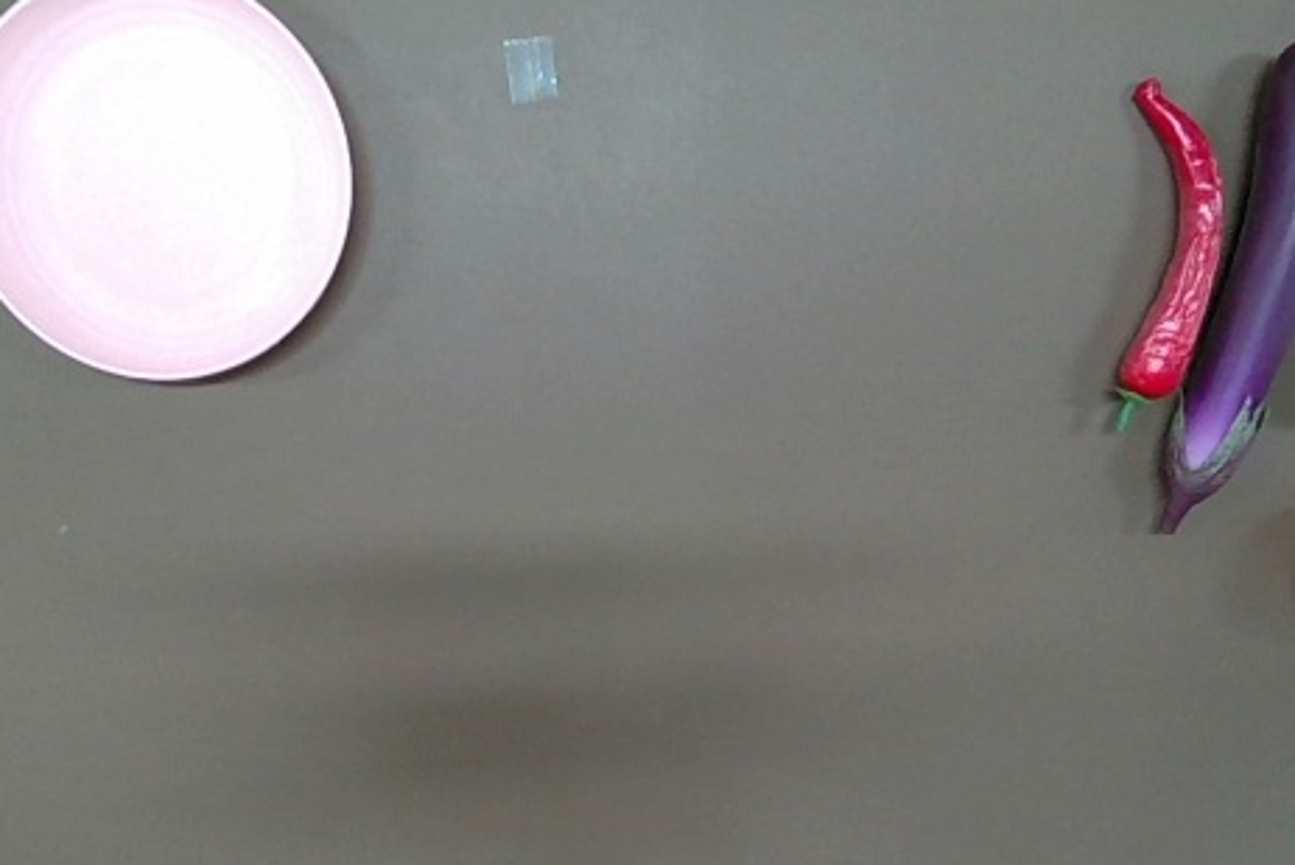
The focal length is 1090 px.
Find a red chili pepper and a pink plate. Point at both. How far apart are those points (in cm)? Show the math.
Red chili pepper: at (1159, 359), depth ≈ 55.5 cm
Pink plate: at (152, 169), depth ≈ 55.0 cm
Difference in the image plane ≈ 52.5 cm
Depth difference = 55.5 - 55.0 = 0.5 cm
Total distance = √(difference in the image plane² + depth difference²) = √(52.5² + 0.5²) = 52.5 cm
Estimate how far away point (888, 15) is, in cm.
54.3
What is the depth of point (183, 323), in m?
0.566
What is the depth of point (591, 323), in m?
0.574
